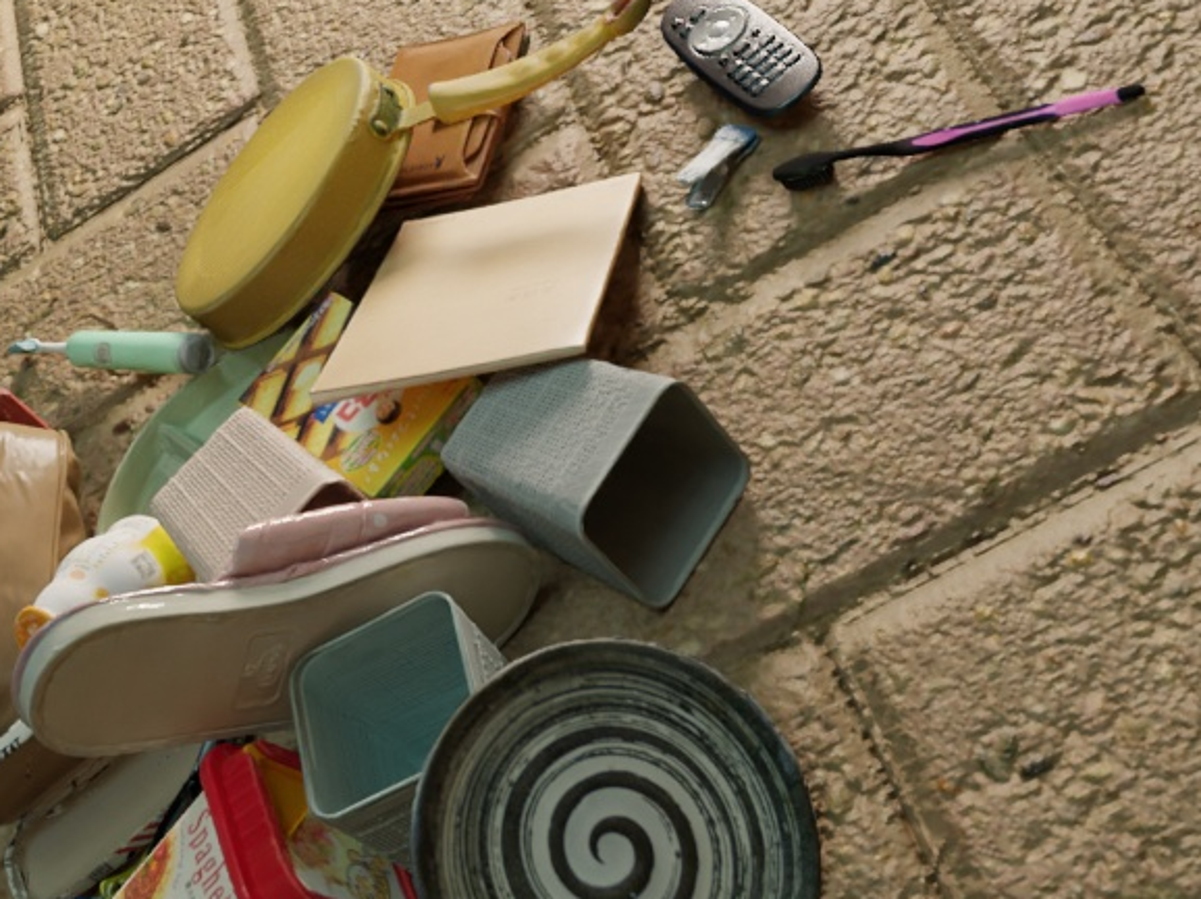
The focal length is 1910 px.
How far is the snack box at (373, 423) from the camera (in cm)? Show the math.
Opposite edges: (269, 361), (443, 472)
Physical size parallel to the image plane ≈ 11.5 cm
Size in pixels = sqrt((443 - 269)^2 + (472 - 361)^2) = 206 px
Distance = focal length * physical size / size in pixels = 1910 * 11.5 / 206 = 106.6 cm
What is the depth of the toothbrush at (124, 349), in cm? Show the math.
Opposite edges: (8, 349), (215, 353)
Physical size parallel to the image plane ≈ 13.6 cm
Size in pixels = sqrt((215 - 8)^2 + (353 - 349)^2) = 207 px
Distance = focal length * physical size / size in pixels = 1910 * 13.6 / 207 = 125.5 cm
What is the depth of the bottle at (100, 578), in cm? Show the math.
Opposite edges: (14, 627), (187, 560)
Physical size parallel to the image plane ≈ 10.0 cm
Size in pixels = sqrt((187 - 14)^2 + (627 - 560)^2) = 186 px
Distance = focal length * physical size / size in pixels = 1910 * 10.0 / 186 = 102.7 cm
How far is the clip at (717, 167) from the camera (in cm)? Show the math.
Opposite edges: (751, 127), (689, 208)
Physical size parallel to the image plane ≈ 5.7 cm
Size in pixels = sqrt((751 - 689)^2 + (208 - 127)^2) = 102 px
Distance = focal length * physical size / size in pixels = 1910 * 5.7 / 102 = 106.7 cm
